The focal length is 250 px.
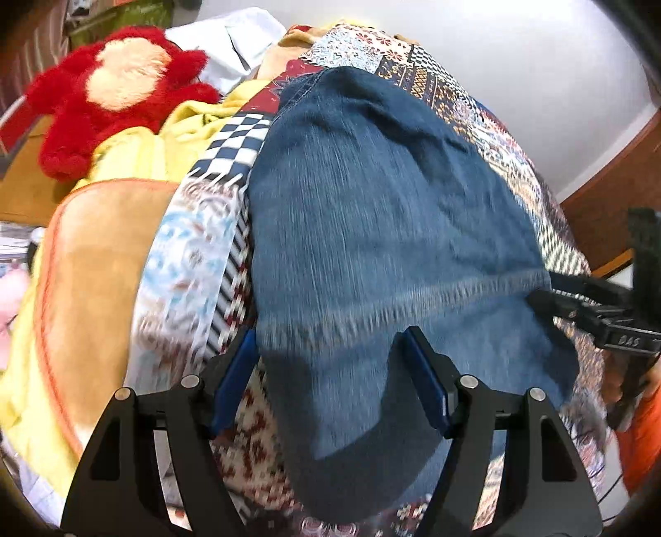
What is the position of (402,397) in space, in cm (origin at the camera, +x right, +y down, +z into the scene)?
(3.1, 5.7, 9.8)

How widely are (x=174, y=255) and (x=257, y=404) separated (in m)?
0.09

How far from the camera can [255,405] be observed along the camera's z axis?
0.339ft

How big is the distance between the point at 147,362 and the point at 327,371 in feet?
0.28

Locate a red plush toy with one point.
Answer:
(120, 91)

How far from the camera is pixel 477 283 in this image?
132mm

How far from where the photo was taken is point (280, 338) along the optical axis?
9.8cm

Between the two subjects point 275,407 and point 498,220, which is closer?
point 275,407

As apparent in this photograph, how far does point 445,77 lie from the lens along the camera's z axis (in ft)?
1.39

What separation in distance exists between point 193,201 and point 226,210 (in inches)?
0.82

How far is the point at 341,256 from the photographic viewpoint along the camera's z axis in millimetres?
108

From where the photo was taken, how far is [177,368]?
0.10 meters

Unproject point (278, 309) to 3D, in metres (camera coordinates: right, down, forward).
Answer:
(-0.022, 0.018, 0.103)

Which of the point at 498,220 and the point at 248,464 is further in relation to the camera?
the point at 498,220

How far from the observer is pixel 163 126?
0.722 ft

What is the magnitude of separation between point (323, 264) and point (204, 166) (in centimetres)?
10.7

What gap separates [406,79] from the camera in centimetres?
37.0

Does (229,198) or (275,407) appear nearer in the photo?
(275,407)
